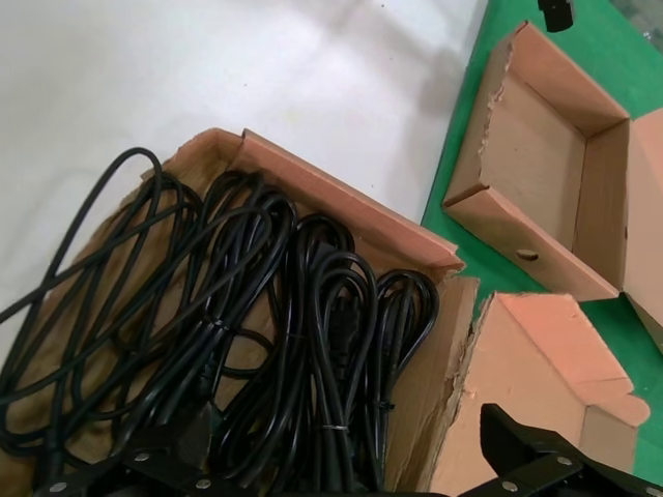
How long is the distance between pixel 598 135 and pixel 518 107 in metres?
0.121

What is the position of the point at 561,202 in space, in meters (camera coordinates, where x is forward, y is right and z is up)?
(0.456, 0.258, 0.054)

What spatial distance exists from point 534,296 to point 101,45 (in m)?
0.376

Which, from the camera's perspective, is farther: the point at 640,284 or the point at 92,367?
the point at 640,284

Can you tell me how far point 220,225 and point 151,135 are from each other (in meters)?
0.085

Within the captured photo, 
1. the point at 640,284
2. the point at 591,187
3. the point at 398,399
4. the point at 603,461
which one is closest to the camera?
the point at 398,399

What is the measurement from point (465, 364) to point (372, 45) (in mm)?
329

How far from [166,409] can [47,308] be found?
0.083 m

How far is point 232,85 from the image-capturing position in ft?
1.102

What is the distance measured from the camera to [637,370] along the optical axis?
41.9 cm

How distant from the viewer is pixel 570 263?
349 millimetres

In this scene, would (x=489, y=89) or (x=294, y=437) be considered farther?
(x=489, y=89)

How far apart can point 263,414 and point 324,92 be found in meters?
0.279

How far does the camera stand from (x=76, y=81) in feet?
0.926

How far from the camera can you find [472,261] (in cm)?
37.0

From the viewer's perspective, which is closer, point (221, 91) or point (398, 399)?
point (398, 399)

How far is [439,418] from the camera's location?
0.271 m

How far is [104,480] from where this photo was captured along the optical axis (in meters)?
0.096

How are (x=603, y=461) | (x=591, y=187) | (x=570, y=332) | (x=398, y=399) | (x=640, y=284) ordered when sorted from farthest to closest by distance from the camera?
(x=591, y=187) → (x=640, y=284) → (x=603, y=461) → (x=570, y=332) → (x=398, y=399)

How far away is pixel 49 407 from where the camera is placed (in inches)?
8.54

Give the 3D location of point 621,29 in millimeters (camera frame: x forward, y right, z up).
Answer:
(652, 467, 359)

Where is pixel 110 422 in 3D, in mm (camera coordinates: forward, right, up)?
(230, -128, -99)

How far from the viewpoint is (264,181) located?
27.8cm
